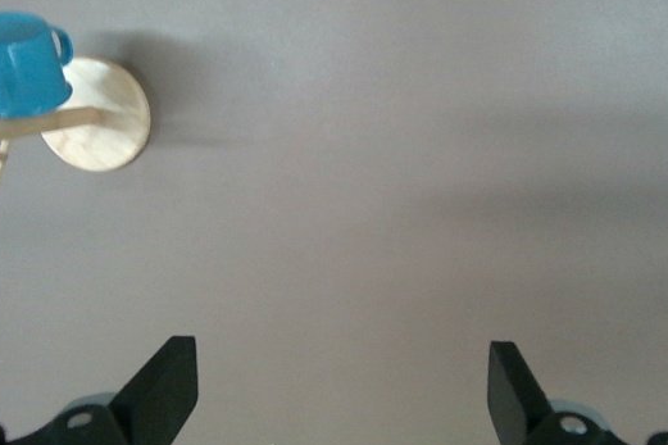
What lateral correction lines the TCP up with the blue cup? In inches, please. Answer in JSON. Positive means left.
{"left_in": 11.4}
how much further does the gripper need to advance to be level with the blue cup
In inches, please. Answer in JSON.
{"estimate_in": 10.2}
